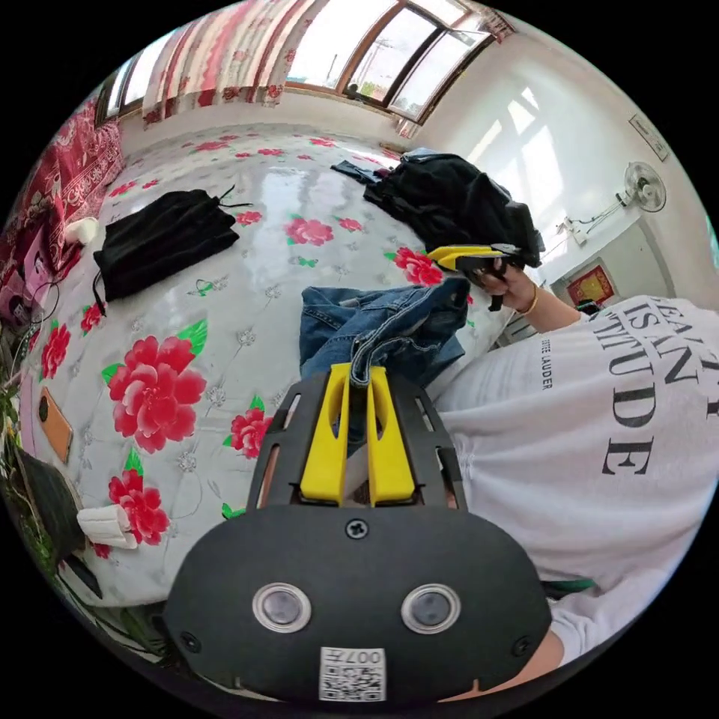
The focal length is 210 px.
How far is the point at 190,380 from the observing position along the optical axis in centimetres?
32.4

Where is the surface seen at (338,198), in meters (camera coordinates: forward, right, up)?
(0.753, -0.102, 0.724)

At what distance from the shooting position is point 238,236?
45.9cm

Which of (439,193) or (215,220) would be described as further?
(439,193)

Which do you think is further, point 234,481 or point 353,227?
point 353,227

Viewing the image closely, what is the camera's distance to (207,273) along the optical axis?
16.24 inches

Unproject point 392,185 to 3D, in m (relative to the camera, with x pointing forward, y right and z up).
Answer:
(0.847, 0.158, 0.921)

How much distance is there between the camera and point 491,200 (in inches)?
27.29

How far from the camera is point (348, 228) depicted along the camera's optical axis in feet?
2.229

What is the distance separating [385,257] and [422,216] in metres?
0.371

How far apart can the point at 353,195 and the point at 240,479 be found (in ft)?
3.726

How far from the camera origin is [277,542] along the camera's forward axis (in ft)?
0.135

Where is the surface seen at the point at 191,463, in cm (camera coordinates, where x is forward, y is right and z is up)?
(27.4, -30.3, -17.6)

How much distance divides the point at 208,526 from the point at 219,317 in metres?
0.415

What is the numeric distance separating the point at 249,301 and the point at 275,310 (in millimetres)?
69

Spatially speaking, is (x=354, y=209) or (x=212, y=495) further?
(x=354, y=209)

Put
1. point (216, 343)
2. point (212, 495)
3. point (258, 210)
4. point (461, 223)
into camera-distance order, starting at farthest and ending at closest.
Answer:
point (461, 223) → point (258, 210) → point (216, 343) → point (212, 495)

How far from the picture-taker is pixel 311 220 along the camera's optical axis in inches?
24.64

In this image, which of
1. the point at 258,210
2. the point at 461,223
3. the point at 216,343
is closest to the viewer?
the point at 216,343

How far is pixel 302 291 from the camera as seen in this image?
0.480 m

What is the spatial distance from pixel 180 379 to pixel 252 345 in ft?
0.539

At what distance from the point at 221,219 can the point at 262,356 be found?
1.445 ft

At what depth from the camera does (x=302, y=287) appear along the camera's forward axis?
1.652 feet
